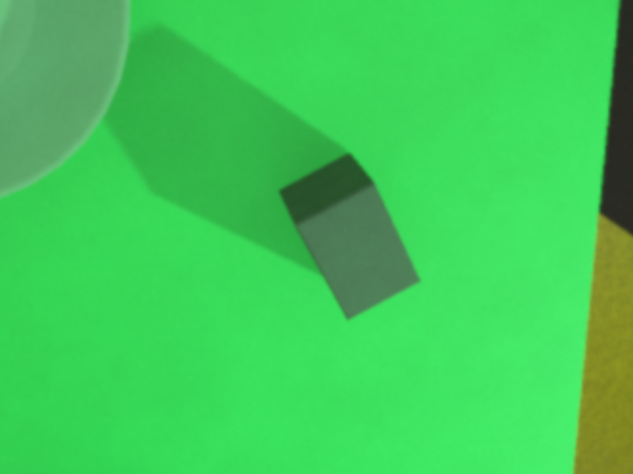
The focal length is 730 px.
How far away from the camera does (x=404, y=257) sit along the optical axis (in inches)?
14.68

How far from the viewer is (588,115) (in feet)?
1.376

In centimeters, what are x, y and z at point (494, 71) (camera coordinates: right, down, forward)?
(9.7, -9.0, 39.7)

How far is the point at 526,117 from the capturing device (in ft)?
1.352

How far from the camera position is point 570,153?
0.427m

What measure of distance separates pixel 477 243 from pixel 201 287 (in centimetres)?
16.6

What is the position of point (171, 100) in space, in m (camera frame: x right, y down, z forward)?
(-0.072, -0.068, 0.369)

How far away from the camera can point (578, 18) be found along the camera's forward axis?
0.395 meters

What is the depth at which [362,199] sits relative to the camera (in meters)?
0.355

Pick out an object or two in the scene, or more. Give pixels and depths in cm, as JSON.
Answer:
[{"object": "block", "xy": [350, 236], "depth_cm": 36.2}, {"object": "plate", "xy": [16, 71], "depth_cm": 34.5}]

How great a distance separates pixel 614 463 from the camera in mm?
1910

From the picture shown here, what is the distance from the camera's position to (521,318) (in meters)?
0.469
